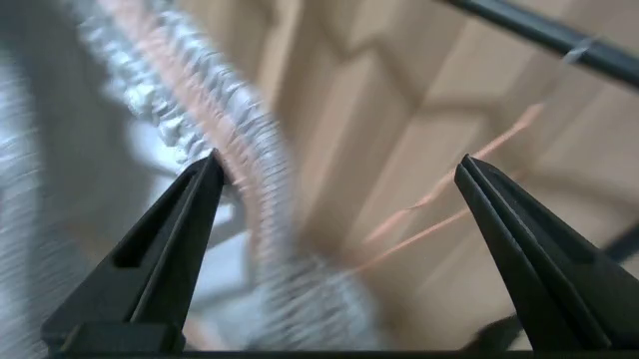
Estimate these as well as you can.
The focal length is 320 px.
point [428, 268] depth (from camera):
0.567 m
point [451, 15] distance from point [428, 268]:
0.403 m
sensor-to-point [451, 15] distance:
0.346 m
